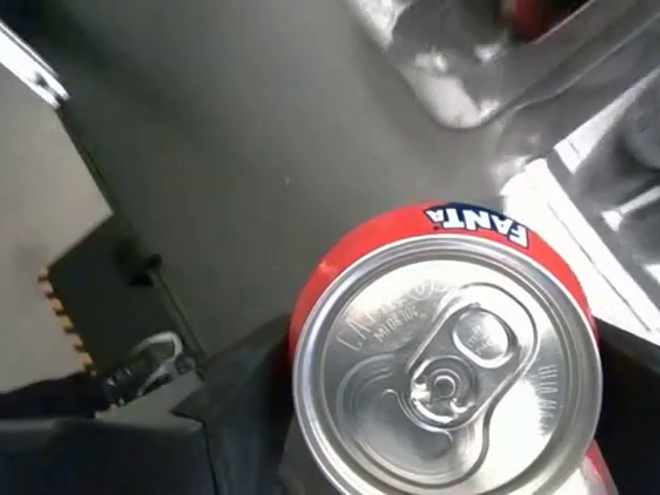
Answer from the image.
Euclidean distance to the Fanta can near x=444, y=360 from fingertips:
28 mm
